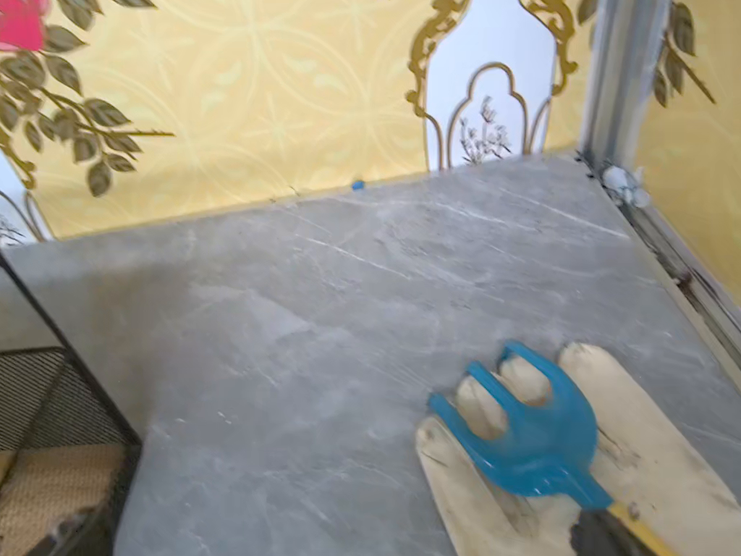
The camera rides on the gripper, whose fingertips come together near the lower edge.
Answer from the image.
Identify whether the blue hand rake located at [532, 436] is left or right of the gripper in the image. right
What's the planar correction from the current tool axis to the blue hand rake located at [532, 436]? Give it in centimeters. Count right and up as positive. (10.6, -10.9)
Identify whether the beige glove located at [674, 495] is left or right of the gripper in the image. right
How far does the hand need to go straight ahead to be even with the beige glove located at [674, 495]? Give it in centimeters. 10.8
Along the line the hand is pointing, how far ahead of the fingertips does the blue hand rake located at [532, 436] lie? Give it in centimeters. 13.3
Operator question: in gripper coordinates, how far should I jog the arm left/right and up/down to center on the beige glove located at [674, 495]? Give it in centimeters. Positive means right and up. (17.0, -12.1)
